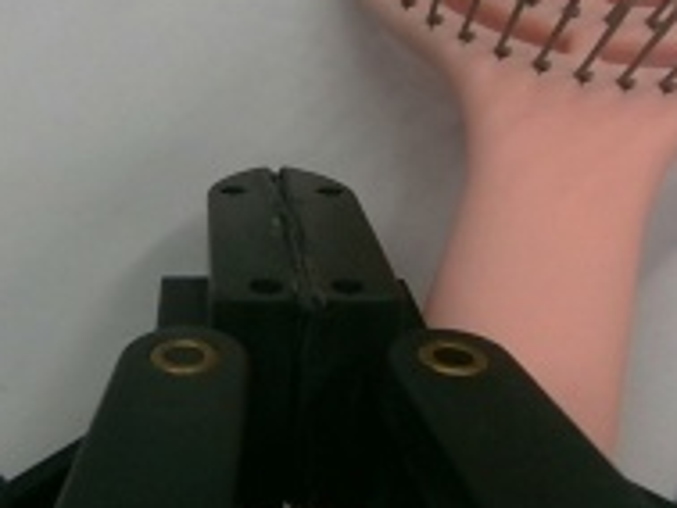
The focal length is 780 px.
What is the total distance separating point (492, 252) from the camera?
9.7 cm

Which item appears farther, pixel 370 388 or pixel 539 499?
pixel 370 388

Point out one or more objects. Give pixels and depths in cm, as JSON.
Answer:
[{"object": "hairbrush", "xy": [607, 55], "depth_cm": 10.5}]

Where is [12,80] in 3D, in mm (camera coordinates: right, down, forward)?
(-53, -28, 121)

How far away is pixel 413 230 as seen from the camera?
10.1 centimetres

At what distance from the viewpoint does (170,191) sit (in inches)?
4.55

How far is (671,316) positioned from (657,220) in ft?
0.046

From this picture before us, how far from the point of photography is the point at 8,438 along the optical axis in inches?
4.07

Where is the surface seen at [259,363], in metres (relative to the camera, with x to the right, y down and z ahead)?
(-0.009, 0.012, 0.083)

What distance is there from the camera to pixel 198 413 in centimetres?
6.8

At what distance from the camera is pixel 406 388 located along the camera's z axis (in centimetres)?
7.5

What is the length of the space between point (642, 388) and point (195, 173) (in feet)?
0.226

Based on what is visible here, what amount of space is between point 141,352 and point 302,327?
0.017 meters

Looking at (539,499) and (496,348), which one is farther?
(496,348)

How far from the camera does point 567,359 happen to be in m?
0.095

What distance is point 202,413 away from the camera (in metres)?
0.068

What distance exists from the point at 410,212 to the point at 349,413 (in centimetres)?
3.0
